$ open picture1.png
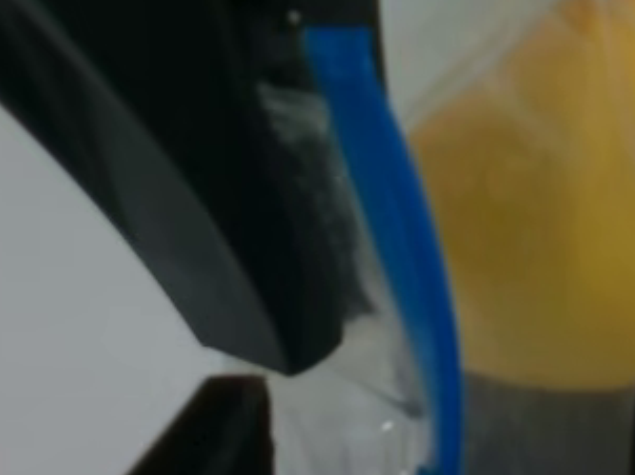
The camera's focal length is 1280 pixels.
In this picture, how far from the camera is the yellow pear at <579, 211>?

0.241 m.

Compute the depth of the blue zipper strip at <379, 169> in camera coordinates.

0.124 m.

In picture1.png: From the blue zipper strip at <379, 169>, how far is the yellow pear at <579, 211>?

0.125 m.

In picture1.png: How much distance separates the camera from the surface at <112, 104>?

0.120 m.

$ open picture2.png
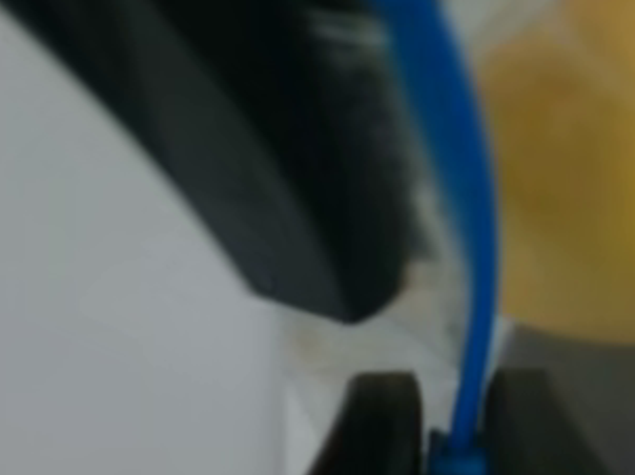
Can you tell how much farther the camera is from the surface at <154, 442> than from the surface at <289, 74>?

0.465 m.

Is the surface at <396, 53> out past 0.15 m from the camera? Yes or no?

No.

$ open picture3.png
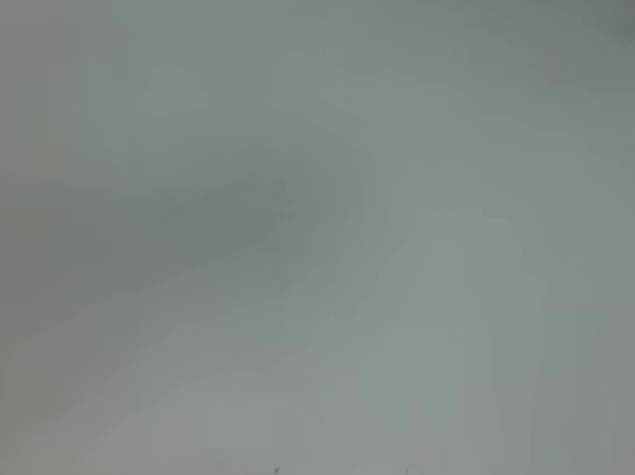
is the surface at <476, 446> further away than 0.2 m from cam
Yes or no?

Yes.

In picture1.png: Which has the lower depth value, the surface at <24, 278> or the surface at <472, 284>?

The surface at <472, 284>.

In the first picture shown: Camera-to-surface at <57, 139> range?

0.143 m.

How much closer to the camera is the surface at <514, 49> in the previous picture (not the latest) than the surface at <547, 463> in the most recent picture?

0.105 m.

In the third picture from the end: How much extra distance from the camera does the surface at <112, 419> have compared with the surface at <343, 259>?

0.419 m.

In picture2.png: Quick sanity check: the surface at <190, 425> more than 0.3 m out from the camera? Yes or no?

Yes.

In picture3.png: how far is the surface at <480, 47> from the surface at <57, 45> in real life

0.125 m.

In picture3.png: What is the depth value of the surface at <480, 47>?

0.367 m.

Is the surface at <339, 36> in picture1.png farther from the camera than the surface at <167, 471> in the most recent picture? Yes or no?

No.

